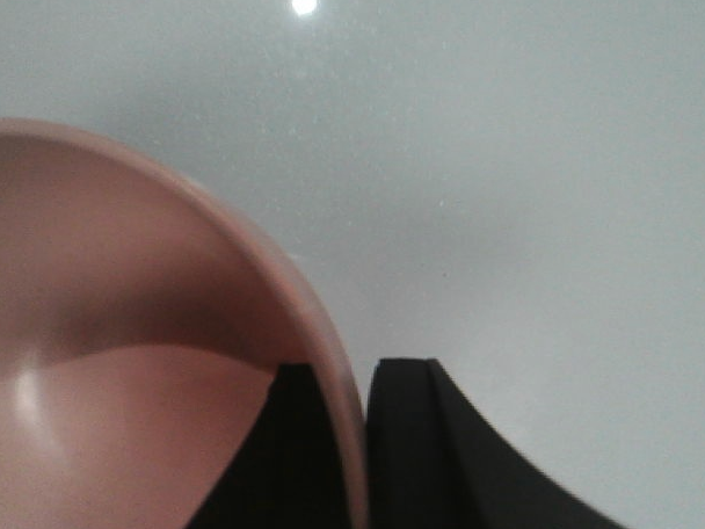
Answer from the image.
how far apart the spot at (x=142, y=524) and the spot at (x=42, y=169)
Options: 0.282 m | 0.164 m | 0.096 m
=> 0.096 m
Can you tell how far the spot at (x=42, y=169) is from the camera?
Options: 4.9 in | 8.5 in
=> 4.9 in
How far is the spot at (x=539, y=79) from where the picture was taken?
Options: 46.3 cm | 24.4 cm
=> 24.4 cm
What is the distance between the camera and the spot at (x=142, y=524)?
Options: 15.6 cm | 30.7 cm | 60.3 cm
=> 15.6 cm
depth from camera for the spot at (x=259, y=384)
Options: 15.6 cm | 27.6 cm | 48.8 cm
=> 15.6 cm
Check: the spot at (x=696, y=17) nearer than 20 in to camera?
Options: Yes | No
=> Yes
